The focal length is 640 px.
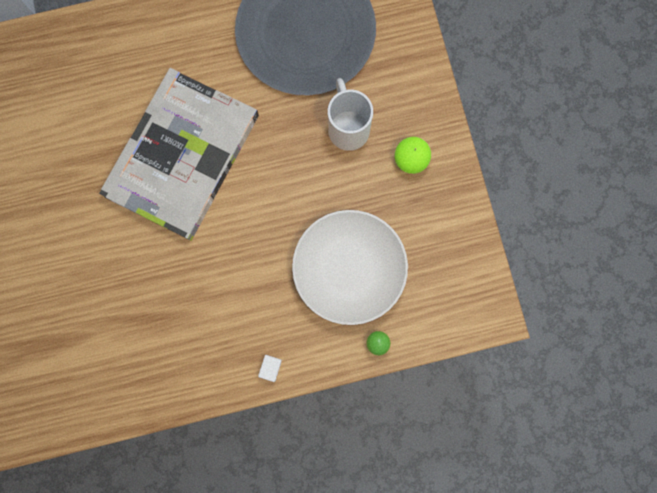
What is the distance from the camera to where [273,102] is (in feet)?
3.712

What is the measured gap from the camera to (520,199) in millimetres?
1741

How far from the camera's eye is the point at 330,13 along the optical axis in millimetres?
1151

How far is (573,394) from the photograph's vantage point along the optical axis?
1665 mm

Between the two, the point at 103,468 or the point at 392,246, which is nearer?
the point at 392,246

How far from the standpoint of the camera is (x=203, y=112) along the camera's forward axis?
43.33 inches

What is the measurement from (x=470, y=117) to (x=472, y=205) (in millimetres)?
745

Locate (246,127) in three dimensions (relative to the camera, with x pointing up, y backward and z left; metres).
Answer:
(0.202, -1.096, 0.139)

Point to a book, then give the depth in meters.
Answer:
(180, 154), 1.090 meters

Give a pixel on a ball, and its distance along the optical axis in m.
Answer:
(378, 343), 1.030 m

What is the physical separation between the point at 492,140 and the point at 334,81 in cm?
77.9

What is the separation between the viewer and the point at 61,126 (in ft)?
3.700

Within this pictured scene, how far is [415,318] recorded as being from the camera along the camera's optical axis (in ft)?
3.526

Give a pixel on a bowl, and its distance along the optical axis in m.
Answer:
[350,267], 1.084 m

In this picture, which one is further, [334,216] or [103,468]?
[103,468]

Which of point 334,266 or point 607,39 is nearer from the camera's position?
point 334,266

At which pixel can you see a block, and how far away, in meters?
(270,368), 1.045 meters

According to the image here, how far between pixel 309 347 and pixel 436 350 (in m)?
0.211

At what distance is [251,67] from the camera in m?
1.126

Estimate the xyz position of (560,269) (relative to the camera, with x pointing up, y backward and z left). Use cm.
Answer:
(-6.0, -171.3, -61.7)

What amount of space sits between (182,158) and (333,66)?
1.016 ft
